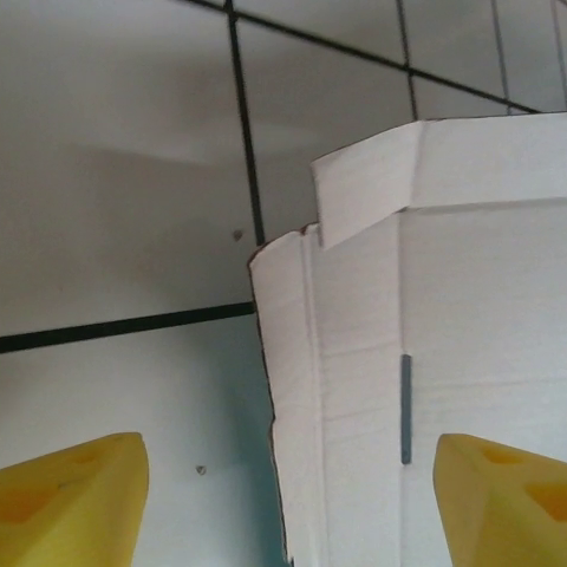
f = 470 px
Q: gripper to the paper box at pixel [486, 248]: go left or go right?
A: The answer is right.
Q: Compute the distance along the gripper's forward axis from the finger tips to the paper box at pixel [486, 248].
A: Looks like 5.9 centimetres.
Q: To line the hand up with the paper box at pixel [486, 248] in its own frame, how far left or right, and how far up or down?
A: Move 5.8 centimetres right and 2.1 centimetres up.
